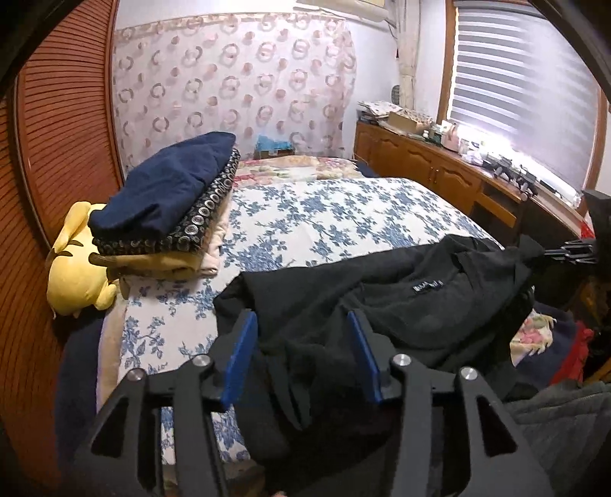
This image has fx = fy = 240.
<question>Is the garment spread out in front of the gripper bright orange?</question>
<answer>No, it's black.</answer>
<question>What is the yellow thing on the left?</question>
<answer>Plushie</answer>
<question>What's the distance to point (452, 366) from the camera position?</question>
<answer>6.9 inches</answer>
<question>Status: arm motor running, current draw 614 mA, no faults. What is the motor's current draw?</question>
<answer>The motor is drawing 614 mA.</answer>
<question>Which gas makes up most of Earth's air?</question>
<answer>Nitrogen, about 78%.</answer>
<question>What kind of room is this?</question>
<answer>Bedroom</answer>
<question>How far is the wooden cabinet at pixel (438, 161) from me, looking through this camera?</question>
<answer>54.2 inches</answer>
